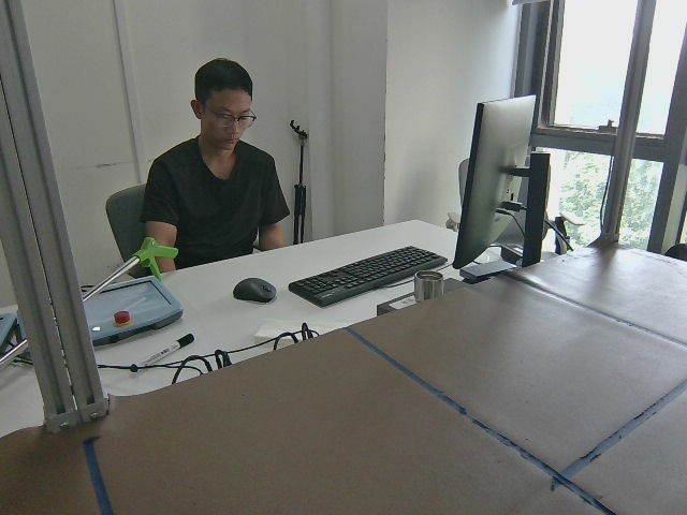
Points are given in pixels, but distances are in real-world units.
(1) How far apart, point to point, are pixel 420,249 and pixel 122,88? No need to be exact.
Solution: 1.73 meters
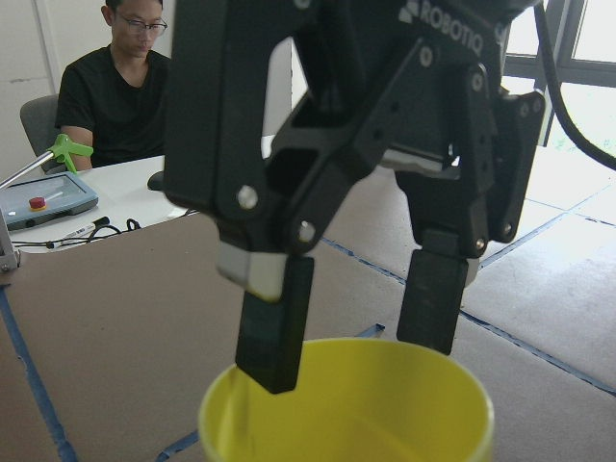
(2) How far apart, point to point, are pixel 128,310 and pixel 230,213? No need to be exact.
Solution: 0.45 meters
